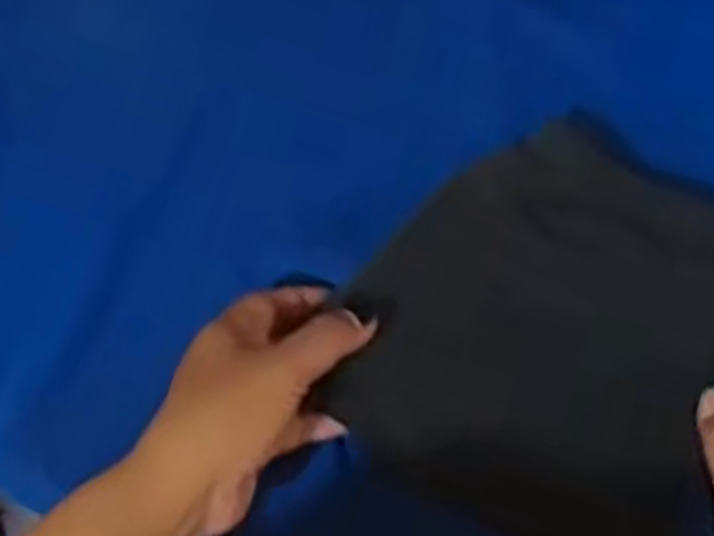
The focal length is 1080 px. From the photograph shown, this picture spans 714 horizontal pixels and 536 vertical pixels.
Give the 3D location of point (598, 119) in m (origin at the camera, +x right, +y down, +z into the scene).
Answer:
(0.130, -0.080, 0.584)

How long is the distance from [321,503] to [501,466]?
0.087 metres

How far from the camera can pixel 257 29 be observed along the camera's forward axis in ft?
1.953

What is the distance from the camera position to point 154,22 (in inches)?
23.27

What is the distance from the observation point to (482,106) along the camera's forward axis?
0.580 m

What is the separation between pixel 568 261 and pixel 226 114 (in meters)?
0.203

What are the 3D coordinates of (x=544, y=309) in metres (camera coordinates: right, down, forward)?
(0.088, 0.019, 0.508)

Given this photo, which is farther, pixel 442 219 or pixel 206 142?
pixel 206 142

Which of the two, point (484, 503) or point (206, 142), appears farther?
point (206, 142)

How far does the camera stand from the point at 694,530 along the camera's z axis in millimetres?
480

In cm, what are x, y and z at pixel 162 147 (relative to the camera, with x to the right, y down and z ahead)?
(-10.5, -6.5, 57.6)

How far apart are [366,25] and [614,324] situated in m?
0.218

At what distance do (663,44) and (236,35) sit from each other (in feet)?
0.768

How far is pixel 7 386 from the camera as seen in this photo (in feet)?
1.711

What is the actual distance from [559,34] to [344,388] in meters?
0.226

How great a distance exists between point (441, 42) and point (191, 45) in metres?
0.138

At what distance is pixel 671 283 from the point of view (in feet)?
1.625

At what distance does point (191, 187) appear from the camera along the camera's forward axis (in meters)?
0.573

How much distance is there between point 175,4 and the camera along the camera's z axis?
59.5 cm

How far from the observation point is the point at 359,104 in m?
0.586

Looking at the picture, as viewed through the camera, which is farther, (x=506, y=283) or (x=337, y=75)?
(x=337, y=75)
